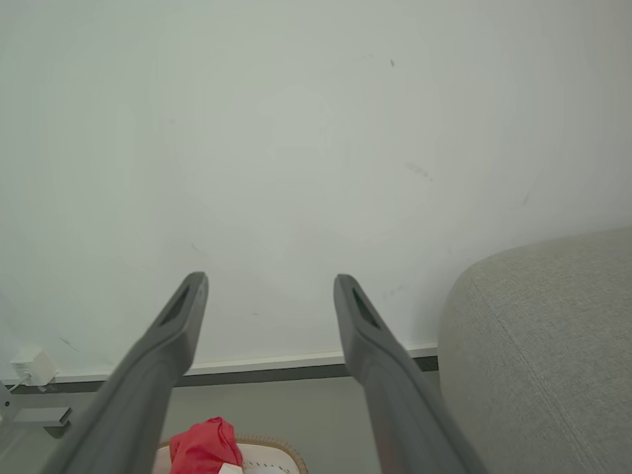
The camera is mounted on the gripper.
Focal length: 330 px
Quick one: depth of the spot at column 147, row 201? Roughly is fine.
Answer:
~59cm
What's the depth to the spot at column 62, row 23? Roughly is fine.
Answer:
~48cm
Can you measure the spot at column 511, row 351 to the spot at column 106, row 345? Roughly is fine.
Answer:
~87cm
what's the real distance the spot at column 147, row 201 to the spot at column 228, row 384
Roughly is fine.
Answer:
~49cm
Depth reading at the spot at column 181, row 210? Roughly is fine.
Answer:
~59cm
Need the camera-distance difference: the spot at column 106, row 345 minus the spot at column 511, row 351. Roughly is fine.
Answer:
~42cm
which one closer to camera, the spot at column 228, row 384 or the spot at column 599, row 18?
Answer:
The spot at column 599, row 18
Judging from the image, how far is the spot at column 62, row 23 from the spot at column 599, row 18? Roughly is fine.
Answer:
~78cm
